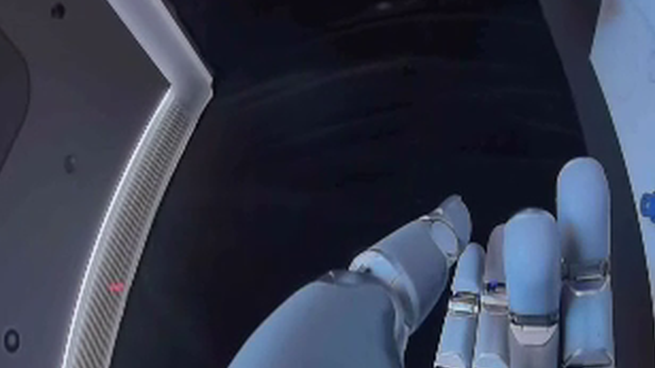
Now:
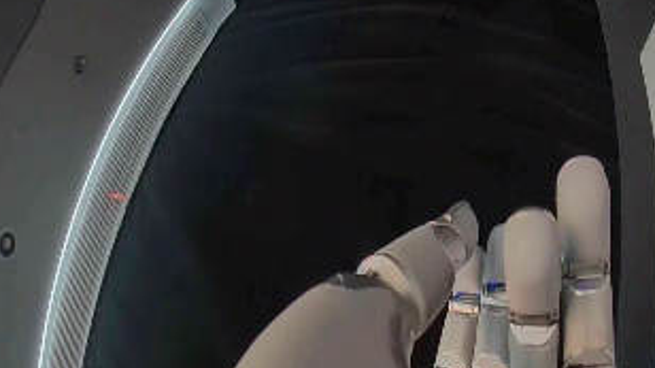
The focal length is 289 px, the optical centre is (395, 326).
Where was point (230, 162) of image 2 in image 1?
[222, 243]
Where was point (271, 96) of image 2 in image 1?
[254, 174]
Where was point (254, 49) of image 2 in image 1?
[234, 131]
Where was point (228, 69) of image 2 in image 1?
[212, 153]
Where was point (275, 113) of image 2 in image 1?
[260, 189]
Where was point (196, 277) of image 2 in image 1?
[200, 358]
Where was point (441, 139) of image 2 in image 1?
[419, 184]
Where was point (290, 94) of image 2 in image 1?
[272, 169]
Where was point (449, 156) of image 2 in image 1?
[429, 199]
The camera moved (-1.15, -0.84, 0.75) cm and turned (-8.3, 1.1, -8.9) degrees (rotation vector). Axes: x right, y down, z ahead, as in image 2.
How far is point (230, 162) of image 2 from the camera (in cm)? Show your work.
In image 1: (222, 243)
Lens distortion: too large to triangulate
Depth by eye ≈ 73.8 cm
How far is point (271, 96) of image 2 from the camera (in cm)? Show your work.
In image 1: (254, 174)
Lens distortion: too large to triangulate
Depth by eye ≈ 74.3 cm
